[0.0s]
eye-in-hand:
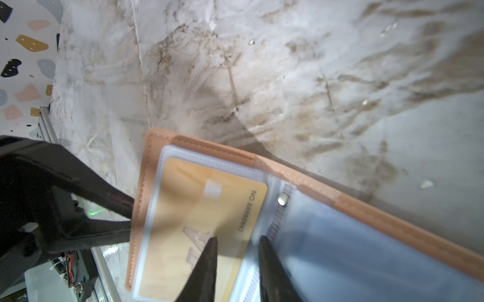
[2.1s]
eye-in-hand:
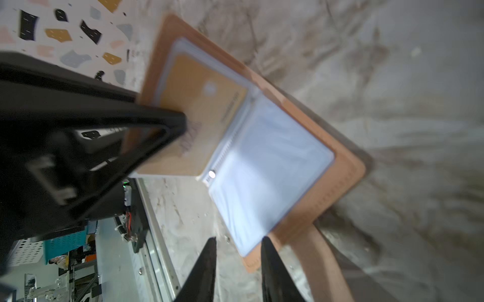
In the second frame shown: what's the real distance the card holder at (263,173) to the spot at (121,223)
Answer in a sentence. The estimated distance from the spot at (121,223) to the card holder at (263,173) is 370 millimeters.
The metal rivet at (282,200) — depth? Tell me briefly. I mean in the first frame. The depth of the metal rivet at (282,200) is 88 millimeters.
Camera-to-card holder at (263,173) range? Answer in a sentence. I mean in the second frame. From where the picture was taken, the card holder at (263,173) is about 117 millimeters away.
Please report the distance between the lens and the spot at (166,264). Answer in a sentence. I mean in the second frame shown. The camera sees the spot at (166,264) at a depth of 230 millimeters.
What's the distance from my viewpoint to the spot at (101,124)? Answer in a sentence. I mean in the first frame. The spot at (101,124) lies at roughly 219 millimeters from the camera.
